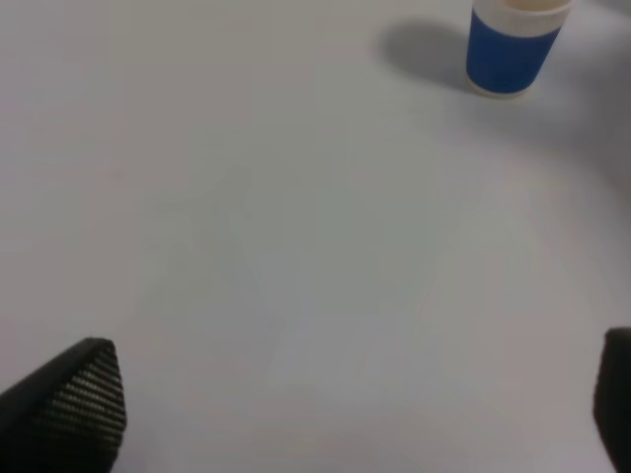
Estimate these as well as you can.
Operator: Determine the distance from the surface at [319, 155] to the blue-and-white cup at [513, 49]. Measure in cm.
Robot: 16.0 centimeters or so.
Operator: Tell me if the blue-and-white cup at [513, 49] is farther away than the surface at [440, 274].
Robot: yes
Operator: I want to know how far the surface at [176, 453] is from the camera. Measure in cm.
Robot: Looks like 30.2 centimeters.
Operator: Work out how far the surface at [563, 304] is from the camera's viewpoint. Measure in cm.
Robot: Maybe 36.0 centimeters.
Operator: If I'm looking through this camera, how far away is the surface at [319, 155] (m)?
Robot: The camera is 0.444 meters from the surface at [319, 155].
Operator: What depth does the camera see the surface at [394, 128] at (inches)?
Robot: 18.2 inches, roughly.
